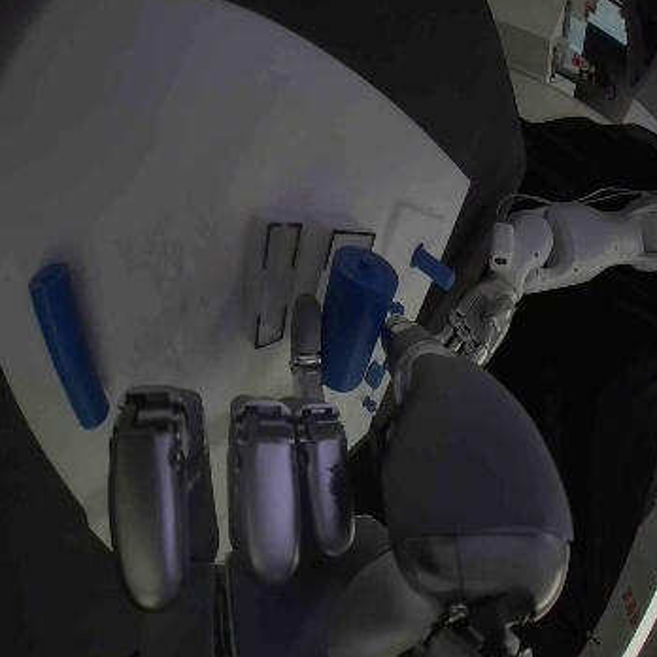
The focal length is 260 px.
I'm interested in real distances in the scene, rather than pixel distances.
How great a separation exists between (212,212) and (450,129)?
204 millimetres

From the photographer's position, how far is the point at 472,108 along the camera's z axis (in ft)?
0.641

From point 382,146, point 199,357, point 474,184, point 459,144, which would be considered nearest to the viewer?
point 199,357

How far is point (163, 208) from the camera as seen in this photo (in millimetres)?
82

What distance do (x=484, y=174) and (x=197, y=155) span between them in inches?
14.13

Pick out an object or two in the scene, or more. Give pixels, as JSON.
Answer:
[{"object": "blue peg", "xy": [353, 314]}]

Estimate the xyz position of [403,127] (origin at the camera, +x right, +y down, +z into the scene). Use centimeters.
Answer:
(4.7, -11.0, 15.0)

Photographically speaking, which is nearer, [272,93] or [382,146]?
[272,93]

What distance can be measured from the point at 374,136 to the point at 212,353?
0.442 ft

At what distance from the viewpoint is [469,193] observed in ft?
0.942

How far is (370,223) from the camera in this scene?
17.4cm

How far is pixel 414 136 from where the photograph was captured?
0.162 meters

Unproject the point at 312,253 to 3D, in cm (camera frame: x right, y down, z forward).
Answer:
(-0.8, -3.1, 13.2)

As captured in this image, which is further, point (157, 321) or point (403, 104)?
point (403, 104)

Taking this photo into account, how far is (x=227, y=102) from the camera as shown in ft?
0.263

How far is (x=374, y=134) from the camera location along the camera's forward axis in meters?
0.138

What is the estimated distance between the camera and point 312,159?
0.389 feet
